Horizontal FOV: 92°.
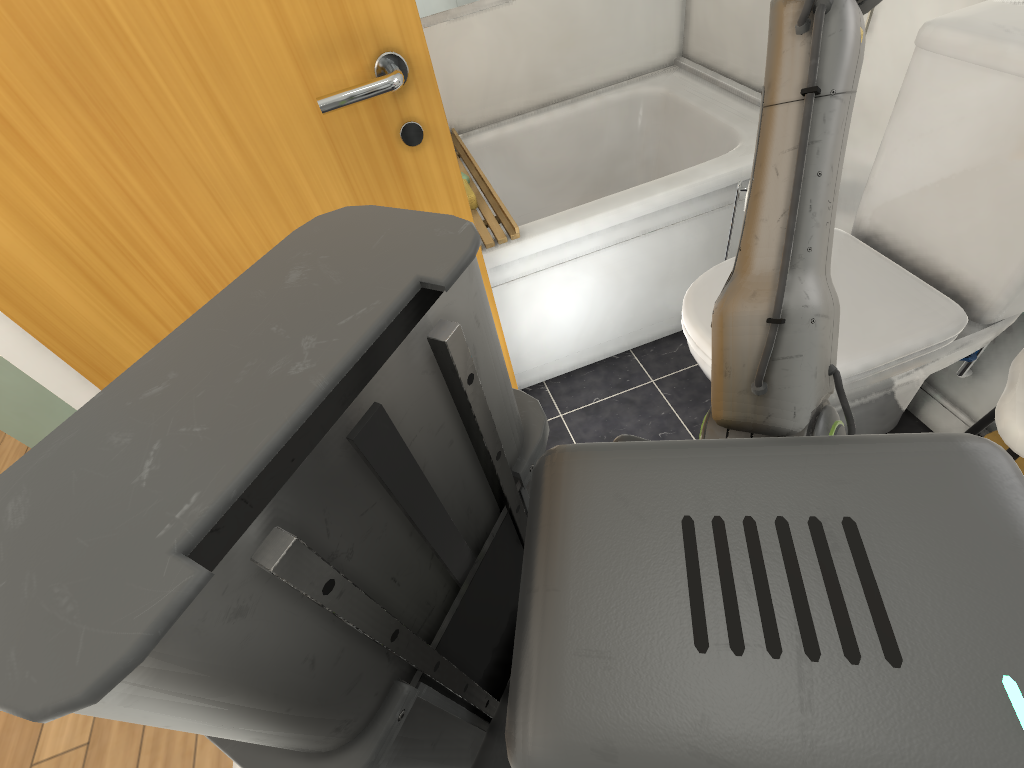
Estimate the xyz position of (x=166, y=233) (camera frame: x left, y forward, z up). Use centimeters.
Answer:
(56.8, 80.8, 24.7)

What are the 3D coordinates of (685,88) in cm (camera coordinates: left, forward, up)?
(-54.8, 155.3, 93.4)

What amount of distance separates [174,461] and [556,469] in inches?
4.66

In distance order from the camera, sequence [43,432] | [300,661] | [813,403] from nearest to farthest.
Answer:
[300,661] → [813,403] → [43,432]

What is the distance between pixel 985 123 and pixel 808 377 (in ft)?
2.351

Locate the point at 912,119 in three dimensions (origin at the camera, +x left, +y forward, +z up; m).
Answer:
(-0.704, 0.864, 0.465)

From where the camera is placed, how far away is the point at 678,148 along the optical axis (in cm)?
159.0

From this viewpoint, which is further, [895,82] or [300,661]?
[895,82]

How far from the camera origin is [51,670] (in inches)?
4.50

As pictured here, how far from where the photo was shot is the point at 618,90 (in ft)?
5.367

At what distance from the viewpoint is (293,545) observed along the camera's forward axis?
13.9 cm

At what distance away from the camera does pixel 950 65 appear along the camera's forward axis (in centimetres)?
77.9

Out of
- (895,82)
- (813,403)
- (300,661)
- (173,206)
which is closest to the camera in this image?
(300,661)

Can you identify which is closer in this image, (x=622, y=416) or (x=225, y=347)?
(x=225, y=347)

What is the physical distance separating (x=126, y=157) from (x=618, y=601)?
3.033 ft

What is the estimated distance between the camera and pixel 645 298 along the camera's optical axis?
1.447 metres

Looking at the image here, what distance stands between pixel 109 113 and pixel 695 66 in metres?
1.617

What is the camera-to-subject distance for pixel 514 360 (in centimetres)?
145.9

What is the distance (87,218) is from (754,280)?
0.939 meters

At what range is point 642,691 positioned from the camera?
0.381 feet

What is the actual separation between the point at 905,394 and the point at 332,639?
4.502ft

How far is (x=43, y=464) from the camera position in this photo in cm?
16.0

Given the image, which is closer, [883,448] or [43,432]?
[883,448]
